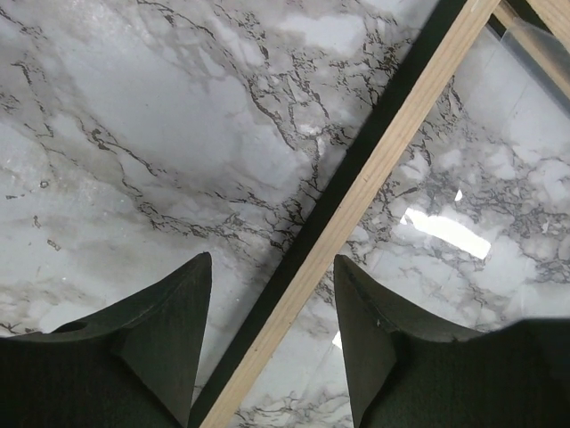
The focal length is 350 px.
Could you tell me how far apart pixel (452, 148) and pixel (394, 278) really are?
9cm or so.
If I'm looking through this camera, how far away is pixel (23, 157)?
About 14cm from the camera.
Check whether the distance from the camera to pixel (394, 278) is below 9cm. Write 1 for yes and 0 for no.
0
